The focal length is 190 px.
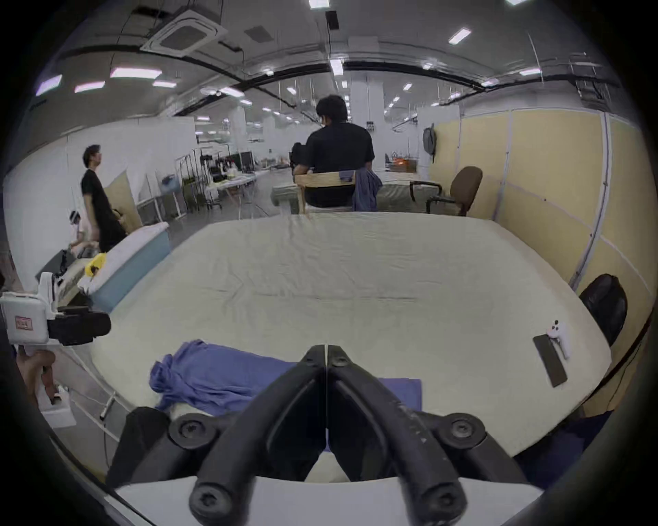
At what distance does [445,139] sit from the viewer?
6.840 feet

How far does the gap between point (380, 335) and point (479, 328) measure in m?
0.264

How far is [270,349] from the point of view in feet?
1.308

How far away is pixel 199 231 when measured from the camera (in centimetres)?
110.6

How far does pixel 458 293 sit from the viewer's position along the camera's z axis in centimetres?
48.6

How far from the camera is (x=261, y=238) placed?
2.932 ft

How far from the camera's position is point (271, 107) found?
18.482ft

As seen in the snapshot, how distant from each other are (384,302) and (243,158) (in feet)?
23.229

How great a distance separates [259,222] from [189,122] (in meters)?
6.713

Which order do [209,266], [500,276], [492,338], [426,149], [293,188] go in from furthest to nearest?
[426,149] → [293,188] → [209,266] → [500,276] → [492,338]

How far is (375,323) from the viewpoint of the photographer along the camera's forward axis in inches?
17.33

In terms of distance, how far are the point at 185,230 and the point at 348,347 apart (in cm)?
366.6

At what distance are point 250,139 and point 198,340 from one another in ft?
27.185

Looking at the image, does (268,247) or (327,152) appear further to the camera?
(327,152)

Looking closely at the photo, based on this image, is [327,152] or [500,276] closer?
[500,276]

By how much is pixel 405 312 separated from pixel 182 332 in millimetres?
619

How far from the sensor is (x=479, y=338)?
0.352 metres

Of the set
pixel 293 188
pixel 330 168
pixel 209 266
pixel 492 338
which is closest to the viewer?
pixel 492 338

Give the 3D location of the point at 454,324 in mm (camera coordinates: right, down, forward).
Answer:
(308, 149, 402)

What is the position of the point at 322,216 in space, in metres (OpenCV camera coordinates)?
(-0.040, -0.264, 1.077)

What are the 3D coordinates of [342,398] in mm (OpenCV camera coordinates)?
(5, 58, 71)

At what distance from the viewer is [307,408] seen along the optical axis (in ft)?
0.226

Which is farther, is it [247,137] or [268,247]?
[247,137]
